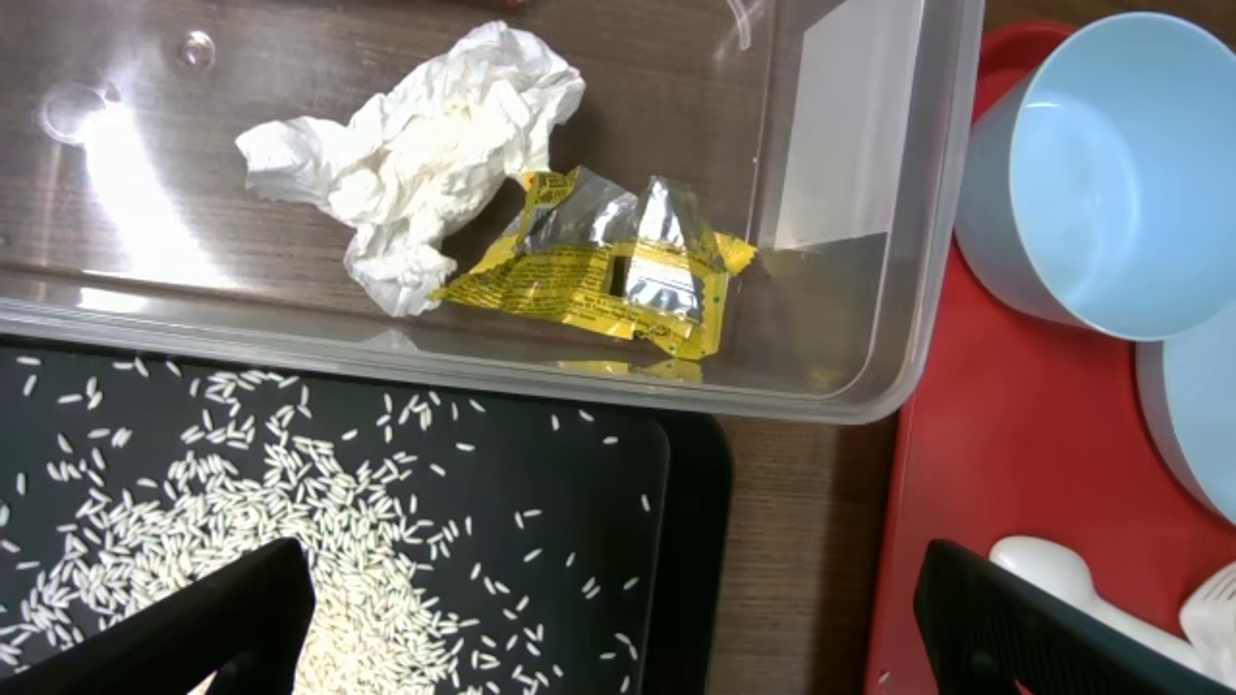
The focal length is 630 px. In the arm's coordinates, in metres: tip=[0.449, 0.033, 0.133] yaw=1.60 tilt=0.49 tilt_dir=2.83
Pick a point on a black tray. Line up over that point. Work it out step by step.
Black tray: at (547, 470)
Going straight down, the gripper lands at: (549, 443)
Error right in the picture ≈ -0.001 m
Error up in the picture ≈ -0.010 m
Picture right, in the arm's axes = (cos(yaw), sin(yaw)) = (cos(1.60), sin(1.60)) = (-0.029, 1.000)
Picture up, in the arm's axes = (-sin(yaw), cos(yaw)) = (-1.000, -0.029)
Move = error right × picture right + error up × picture up = -0.001 × (-0.029, 1.000) + (-0.010) × (-1.000, -0.029) = (0.010, -0.001) m
New position = tip + move = (0.449, 0.033) + (0.010, -0.001) = (0.459, 0.032) m
Length of the move = √(0.010² + (-0.001)²) = 0.010 m
Already lined up (within 0.02 m)? 0.010 < 0.02, so yes
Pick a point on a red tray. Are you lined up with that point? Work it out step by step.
Red tray: at (1028, 460)
Going straight down, the gripper lands at: (549, 443)
Error right in the picture ≈ 0.212 m
Error up in the picture ≈ -0.011 m
Picture right, in the arm's axes = (cos(yaw), sin(yaw)) = (cos(1.60), sin(1.60)) = (-0.029, 1.000)
Picture up, in the arm's axes = (-sin(yaw), cos(yaw)) = (-1.000, -0.029)
Move = error right × picture right + error up × picture up = 0.212 × (-0.029, 1.000) + (-0.011) × (-1.000, -0.029) = (0.005, 0.212) m
New position = tip + move = (0.449, 0.033) + (0.005, 0.212) = (0.454, 0.245) m
Length of the move = √(0.005² + 0.212²) = 0.212 m
Lined up (within 0.02 m)? 0.212 ≥ 0.02, so no
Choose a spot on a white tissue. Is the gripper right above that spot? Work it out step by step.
White tissue: at (400, 172)
Going straight down, the gripper lands at: (549, 443)
Error right in the picture ≈ -0.049 m
Error up in the picture ≈ 0.088 m
Picture right, in the arm's axes = (cos(yaw), sin(yaw)) = (cos(1.60), sin(1.60)) = (-0.029, 1.000)
Picture up, in the arm's axes = (-sin(yaw), cos(yaw)) = (-1.000, -0.029)
Move = error right × picture right + error up × picture up = -0.049 × (-0.029, 1.000) + 0.088 × (-1.000, -0.029) = (-0.087, -0.052) m
New position = tip + move = (0.449, 0.033) + (-0.087, -0.052) = (0.362, -0.019) m
Length of the move = √((-0.087)² + (-0.052)²) = 0.101 m
Lined up (within 0.02 m)? 0.101 ≥ 0.02, so no
